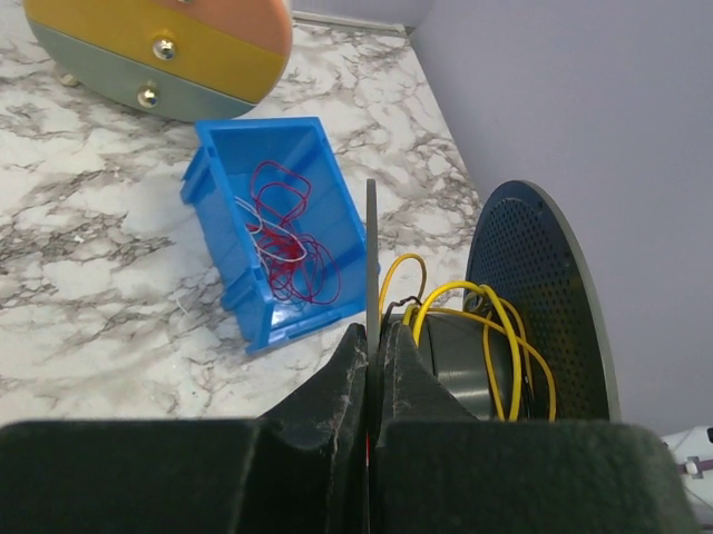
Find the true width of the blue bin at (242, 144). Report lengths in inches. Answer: 6.8in
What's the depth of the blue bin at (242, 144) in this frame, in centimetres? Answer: 55.2cm
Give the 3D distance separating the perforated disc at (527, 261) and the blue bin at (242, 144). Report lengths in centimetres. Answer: 45.9cm
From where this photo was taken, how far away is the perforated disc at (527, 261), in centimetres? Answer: 18.4cm
